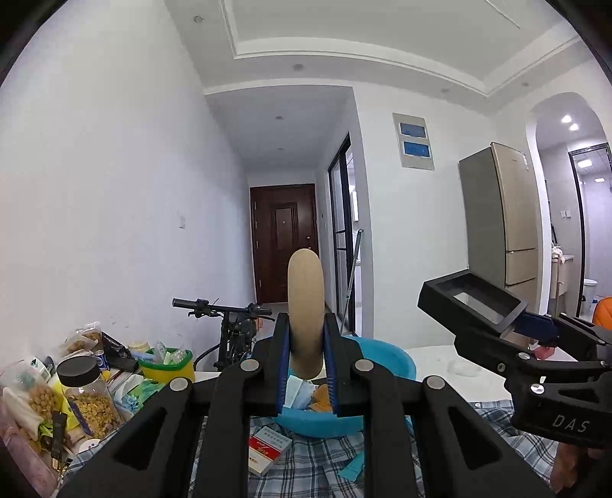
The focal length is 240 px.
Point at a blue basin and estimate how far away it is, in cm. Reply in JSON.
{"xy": [398, 358], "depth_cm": 44.0}
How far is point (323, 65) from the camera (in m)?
1.415
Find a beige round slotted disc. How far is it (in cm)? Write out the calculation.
Pixel: (305, 299)
Edges: (288, 314), (325, 313)
Size in pixels = sqrt((325 - 288)^2 + (314 - 313)^2) = 37 px
Real size ≈ 1.8 cm
Depth = focal length * real size / size in pixels = 240 * 1.8 / 37 = 11.7 cm
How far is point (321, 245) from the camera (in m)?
4.188
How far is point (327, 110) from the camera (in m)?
2.063
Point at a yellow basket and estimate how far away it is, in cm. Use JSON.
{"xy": [168, 369], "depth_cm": 42.4}
